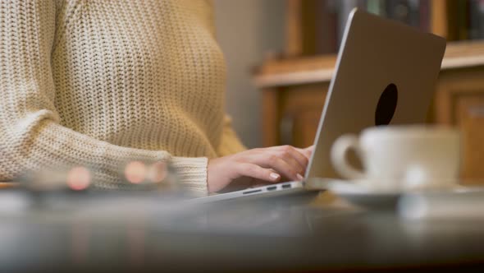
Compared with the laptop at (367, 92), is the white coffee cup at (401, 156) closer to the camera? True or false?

True

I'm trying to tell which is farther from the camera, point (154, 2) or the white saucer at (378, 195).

point (154, 2)

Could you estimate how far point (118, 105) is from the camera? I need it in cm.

162.4

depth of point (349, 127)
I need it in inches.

52.5

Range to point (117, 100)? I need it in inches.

63.9

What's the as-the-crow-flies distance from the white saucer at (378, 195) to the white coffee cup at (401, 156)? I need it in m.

0.044

